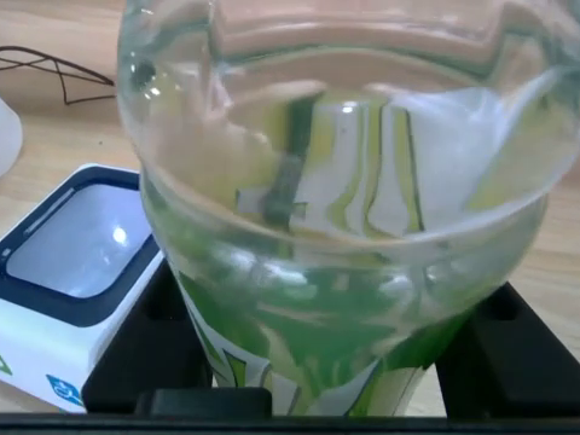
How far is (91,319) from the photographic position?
178 mm

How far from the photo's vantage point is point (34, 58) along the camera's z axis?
60.9cm

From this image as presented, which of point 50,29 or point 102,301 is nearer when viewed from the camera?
point 102,301

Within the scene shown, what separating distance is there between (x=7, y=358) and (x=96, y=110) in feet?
1.266

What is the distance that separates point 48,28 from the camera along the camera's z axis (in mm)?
574

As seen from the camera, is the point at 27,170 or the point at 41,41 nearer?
the point at 27,170

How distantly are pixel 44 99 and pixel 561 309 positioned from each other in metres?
0.611

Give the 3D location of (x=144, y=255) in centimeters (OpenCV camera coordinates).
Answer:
(-7.7, 2.0, 20.7)

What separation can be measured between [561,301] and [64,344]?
0.281m

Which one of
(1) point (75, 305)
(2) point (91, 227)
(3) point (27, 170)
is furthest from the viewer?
(3) point (27, 170)

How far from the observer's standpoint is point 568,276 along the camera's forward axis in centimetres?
26.1

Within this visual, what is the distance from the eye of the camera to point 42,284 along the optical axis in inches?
7.50

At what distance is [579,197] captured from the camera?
1.033ft

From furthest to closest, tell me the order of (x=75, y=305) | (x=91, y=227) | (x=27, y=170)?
(x=27, y=170)
(x=91, y=227)
(x=75, y=305)

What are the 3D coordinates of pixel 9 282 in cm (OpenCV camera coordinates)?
(-13.6, 3.1, 18.9)

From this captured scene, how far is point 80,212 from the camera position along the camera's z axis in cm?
23.4

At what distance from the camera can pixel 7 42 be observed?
618 millimetres

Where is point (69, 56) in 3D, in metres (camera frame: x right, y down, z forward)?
(-0.334, -0.245, 0.592)

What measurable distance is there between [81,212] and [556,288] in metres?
0.303

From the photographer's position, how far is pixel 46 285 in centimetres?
19.0

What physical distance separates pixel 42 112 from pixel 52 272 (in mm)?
390

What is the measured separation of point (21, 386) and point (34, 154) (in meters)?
0.301

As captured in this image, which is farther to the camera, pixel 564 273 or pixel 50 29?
pixel 50 29
